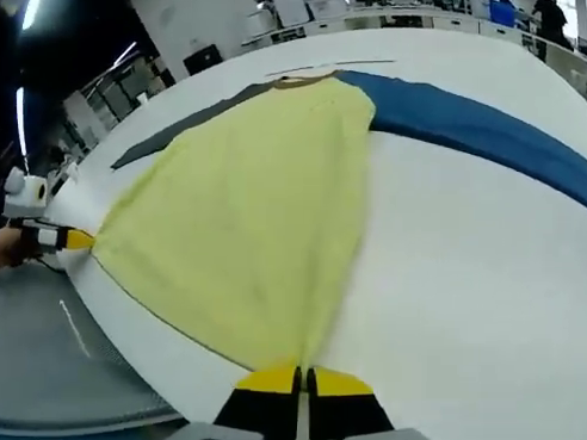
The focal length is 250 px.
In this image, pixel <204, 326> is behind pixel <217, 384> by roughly 0.9in.
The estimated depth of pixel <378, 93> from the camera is 10.7in.
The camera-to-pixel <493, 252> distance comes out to 4.5in.
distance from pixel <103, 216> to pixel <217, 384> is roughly 14.7in
